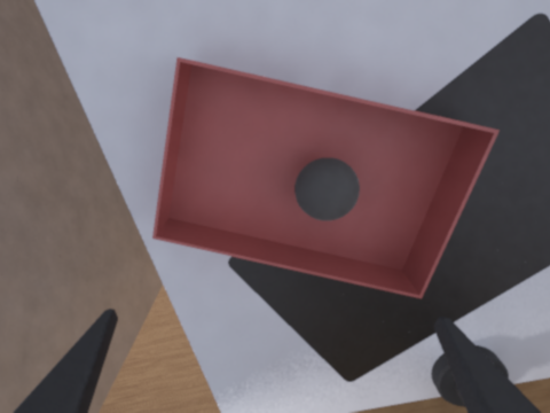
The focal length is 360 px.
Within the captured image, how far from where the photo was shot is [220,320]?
1.583 ft

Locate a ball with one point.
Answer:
(327, 188)

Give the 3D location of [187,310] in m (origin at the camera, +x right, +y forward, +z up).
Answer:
(-0.120, 0.476, -0.141)

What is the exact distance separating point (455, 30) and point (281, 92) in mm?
178

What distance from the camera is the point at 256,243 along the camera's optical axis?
421 millimetres

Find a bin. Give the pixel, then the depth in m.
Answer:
(261, 156), 0.403 m

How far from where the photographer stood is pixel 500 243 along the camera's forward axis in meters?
0.449

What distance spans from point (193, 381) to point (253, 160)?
1.583 meters

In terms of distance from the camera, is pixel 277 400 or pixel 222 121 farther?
pixel 277 400

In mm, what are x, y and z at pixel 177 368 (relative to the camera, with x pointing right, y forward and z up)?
(-462, 1639, -762)

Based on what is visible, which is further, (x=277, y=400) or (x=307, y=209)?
(x=277, y=400)

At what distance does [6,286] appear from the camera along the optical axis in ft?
1.791

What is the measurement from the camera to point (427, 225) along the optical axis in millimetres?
421

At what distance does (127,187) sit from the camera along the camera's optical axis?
41.5cm

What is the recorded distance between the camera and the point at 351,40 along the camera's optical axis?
369 mm

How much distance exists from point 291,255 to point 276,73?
200mm

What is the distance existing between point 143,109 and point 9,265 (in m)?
0.407

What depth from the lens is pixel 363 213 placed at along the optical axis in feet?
1.409
